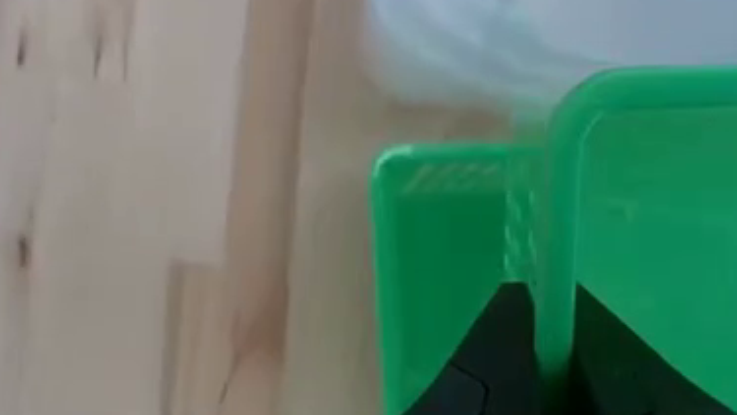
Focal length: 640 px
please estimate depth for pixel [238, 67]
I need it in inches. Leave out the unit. 11.2
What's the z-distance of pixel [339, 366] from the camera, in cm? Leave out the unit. 24.4
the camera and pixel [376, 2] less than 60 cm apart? yep
